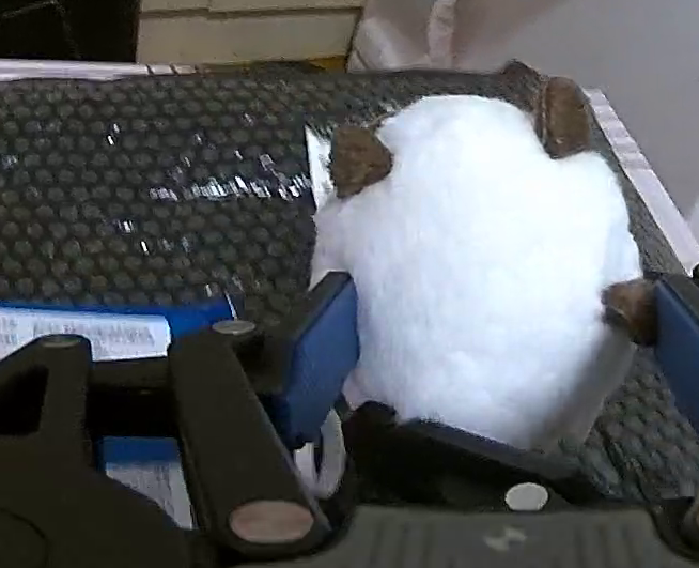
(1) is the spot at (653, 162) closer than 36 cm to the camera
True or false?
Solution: False.
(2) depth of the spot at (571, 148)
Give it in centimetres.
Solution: 15.4
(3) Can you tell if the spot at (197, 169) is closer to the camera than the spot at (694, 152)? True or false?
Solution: True.
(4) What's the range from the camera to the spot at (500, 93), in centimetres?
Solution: 33.1
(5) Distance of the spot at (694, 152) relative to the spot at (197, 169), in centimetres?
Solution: 61.3
